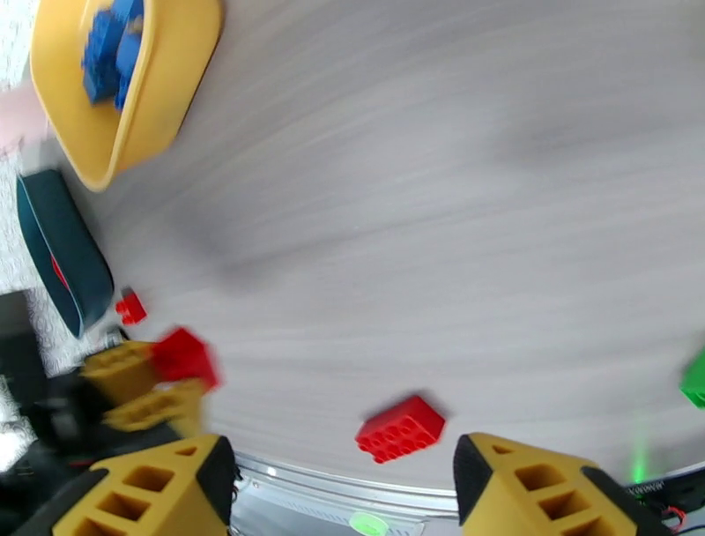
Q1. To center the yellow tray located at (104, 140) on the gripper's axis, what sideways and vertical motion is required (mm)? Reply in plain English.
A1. The in-plane displacement from the gripper axis to the yellow tray located at (104, 140) amounts to 190mm left and 74mm up.

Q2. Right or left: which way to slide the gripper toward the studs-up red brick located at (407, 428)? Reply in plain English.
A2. Measured against the claw, the studs-up red brick located at (407, 428) lies right.

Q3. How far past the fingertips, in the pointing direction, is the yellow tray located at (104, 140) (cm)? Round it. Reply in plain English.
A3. Counting only the direction the gripper points, the yellow tray located at (104, 140) is ahead of the jaw tips by 19cm.

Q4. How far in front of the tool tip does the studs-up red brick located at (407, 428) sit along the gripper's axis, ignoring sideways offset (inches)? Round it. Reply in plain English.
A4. The forward offset of the studs-up red brick located at (407, 428) from the gripper's fingertips along the gripper's pointing direction is 4in.

